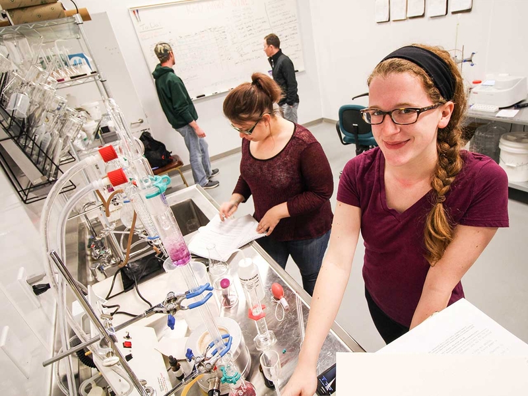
The length of the black-framed glasses at pixel (395, 115) is what?
roughly 14.6 cm
If you measured straight from the black-framed glasses at pixel (395, 115) to the black headband at pixel (429, 67) with a ruler, what would you get?
roughly 10.1 cm
